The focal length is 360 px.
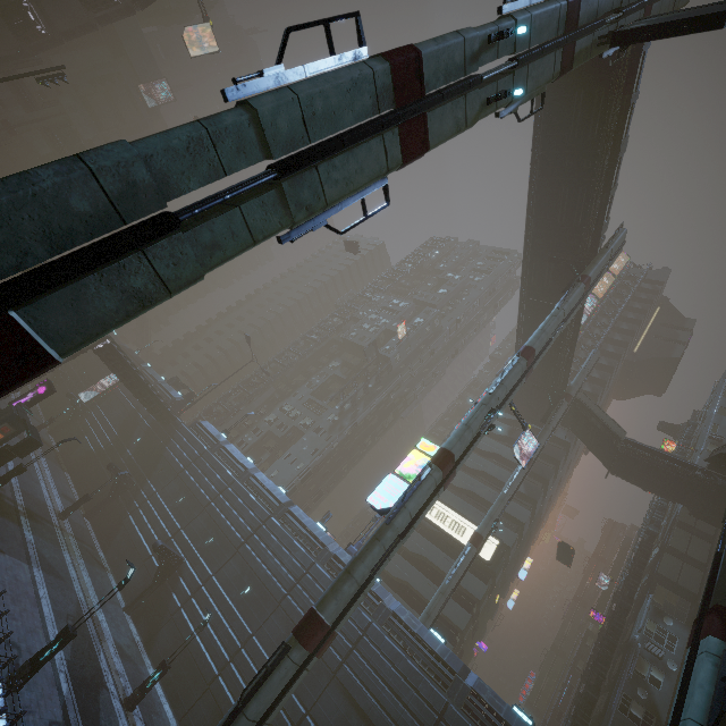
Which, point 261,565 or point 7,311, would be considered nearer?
point 7,311

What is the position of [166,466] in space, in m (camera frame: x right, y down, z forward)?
(-20.98, 11.06, 38.69)

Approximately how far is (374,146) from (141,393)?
41.0 meters

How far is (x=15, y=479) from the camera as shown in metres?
29.1

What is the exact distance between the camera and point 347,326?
240 ft

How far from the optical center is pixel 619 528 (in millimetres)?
69750

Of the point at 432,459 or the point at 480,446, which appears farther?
the point at 480,446

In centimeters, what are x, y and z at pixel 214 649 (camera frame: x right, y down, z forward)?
(-1023, 1979, 2508)

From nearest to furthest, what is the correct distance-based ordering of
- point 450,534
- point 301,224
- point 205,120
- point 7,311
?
point 7,311, point 205,120, point 301,224, point 450,534

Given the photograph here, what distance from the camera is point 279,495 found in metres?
33.8

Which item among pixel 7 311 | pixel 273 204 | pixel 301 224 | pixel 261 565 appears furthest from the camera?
pixel 261 565

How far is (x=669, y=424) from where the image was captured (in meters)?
50.1

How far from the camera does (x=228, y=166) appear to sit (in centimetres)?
593

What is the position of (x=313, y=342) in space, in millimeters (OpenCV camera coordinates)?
(-9592, -4079, 70562)

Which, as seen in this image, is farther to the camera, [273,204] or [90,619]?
[90,619]

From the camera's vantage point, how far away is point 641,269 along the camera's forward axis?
212ft

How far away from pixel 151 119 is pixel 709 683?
10934cm

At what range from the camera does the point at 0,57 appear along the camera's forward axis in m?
50.9

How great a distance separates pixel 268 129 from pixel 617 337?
62.0m

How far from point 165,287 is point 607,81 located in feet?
96.6

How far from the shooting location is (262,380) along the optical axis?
213 ft

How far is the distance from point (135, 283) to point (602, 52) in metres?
20.8

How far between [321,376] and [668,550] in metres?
50.5
